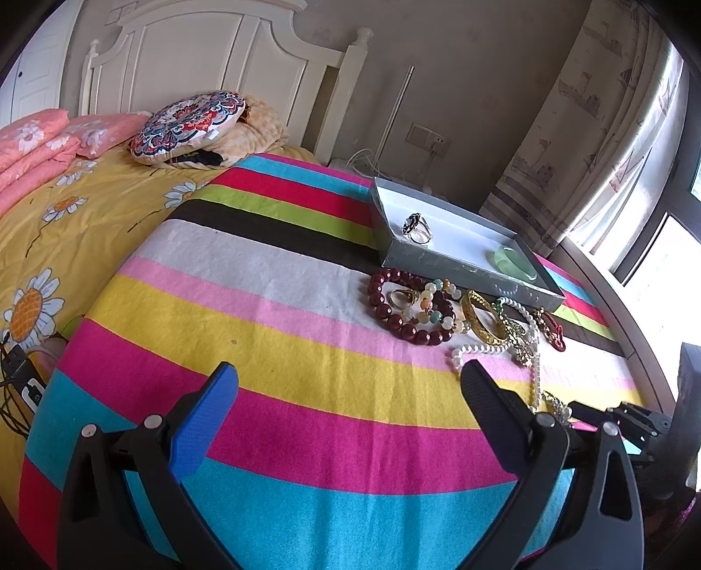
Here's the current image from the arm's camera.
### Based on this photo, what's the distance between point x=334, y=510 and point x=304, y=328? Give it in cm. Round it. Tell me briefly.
~11 cm

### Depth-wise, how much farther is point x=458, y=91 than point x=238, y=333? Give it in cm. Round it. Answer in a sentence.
I'd say 64 cm.

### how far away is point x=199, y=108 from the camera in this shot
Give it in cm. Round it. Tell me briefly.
Looks like 56 cm.

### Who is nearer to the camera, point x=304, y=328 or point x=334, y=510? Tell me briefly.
Point x=334, y=510.

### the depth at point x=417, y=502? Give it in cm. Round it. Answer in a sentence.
It's roughly 11 cm from the lens.

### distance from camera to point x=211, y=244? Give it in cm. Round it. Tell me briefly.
Close to 21 cm.

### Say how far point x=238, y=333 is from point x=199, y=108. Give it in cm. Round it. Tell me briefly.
77 cm or so.

